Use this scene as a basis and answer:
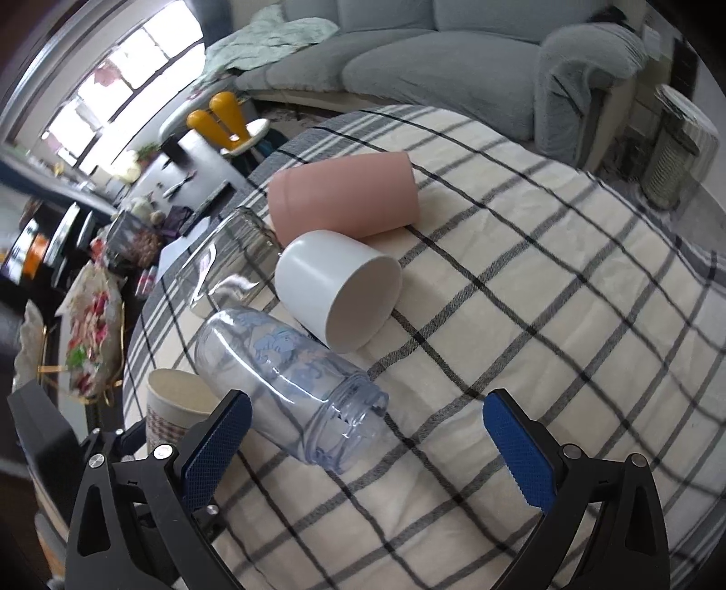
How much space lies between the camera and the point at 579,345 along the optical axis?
0.490 feet

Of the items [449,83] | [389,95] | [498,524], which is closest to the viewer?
[498,524]

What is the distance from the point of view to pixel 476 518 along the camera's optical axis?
0.429ft

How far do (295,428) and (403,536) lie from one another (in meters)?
0.11

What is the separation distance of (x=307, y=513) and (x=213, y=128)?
1.25 m

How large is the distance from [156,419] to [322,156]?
12.50 inches

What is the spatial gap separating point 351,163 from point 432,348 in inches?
5.63

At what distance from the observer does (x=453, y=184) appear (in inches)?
8.95

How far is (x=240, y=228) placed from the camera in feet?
0.70

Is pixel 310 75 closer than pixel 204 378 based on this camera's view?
No

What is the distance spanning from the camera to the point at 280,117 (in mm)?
1478

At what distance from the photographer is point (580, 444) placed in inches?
4.95

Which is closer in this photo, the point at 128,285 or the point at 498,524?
the point at 498,524

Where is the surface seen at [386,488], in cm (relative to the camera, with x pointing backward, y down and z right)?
(-15.7, 11.5, 1.3)

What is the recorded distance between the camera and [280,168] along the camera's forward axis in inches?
12.40

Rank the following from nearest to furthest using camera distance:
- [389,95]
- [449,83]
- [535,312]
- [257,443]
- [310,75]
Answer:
[535,312] → [257,443] → [449,83] → [389,95] → [310,75]

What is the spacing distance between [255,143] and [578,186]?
1.19 meters

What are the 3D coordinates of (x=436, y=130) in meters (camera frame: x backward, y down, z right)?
(-0.261, -0.207, 0.079)

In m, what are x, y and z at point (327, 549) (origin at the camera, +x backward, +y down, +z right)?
(-0.147, 0.172, -0.028)

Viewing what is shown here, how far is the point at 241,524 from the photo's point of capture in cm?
16.9

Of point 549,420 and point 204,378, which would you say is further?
point 204,378

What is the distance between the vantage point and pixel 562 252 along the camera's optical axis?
0.574 feet

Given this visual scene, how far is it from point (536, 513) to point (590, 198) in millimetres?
261
